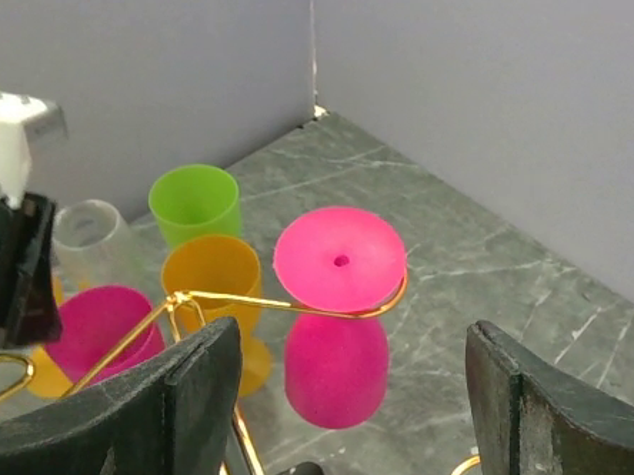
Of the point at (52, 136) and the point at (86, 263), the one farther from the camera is the point at (86, 263).
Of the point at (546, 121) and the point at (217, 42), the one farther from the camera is the point at (217, 42).
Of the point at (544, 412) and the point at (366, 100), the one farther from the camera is the point at (366, 100).
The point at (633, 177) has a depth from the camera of 57cm.
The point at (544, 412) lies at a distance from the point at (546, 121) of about 60cm.
